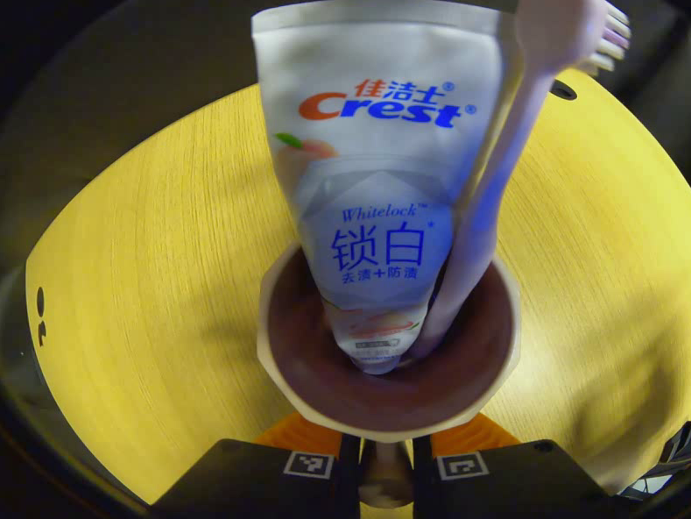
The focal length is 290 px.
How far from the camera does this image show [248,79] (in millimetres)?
214

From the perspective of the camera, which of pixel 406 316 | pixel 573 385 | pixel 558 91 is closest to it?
pixel 406 316

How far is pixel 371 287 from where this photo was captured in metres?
0.068

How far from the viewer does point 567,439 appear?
0.123 meters

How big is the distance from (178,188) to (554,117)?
1.181ft

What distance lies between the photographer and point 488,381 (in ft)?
0.226

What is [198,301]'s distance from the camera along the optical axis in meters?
0.203

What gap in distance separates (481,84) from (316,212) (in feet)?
0.137

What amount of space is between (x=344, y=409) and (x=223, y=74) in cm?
29.8

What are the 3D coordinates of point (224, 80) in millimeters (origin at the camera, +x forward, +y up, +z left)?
(200, 193, 126)

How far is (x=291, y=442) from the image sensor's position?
0.247 ft

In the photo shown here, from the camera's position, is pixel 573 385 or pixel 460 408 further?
pixel 573 385

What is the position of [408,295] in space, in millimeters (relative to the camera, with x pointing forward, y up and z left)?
(71, -11, -16)

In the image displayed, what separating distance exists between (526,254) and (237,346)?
21.9 cm

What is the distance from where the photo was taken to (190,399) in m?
0.185

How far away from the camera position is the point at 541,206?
0.162 meters

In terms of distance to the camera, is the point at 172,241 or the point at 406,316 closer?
the point at 406,316

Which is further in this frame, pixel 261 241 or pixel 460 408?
pixel 261 241

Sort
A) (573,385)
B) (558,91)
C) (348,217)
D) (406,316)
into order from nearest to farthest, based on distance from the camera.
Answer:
1. (348,217)
2. (406,316)
3. (573,385)
4. (558,91)

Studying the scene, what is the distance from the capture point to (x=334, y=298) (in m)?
0.074

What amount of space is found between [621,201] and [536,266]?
118 mm

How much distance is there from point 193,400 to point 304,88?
25.5 cm

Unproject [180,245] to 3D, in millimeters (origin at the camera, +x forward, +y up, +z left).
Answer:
(217, 14, 146)
